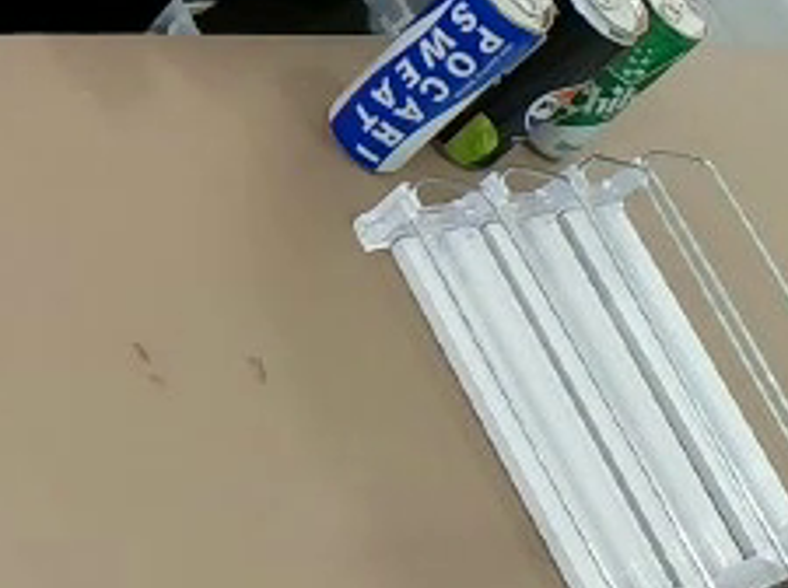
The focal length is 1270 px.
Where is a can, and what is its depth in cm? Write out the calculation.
Position in the image: (492, 15)
Opposite edges: (406, 24), (475, 93)
Size in the image = √((475 − 406)² + (93 − 24)²) = 98 px
Actual size ≈ 5.0 cm
Depth = focal length × actual size / size in the image = 1270 × 5.0 / 98 = 64.8 cm
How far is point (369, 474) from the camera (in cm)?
56.8
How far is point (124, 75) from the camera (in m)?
0.589
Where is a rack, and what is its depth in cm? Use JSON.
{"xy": [632, 397], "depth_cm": 72.0}
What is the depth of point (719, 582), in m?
0.686
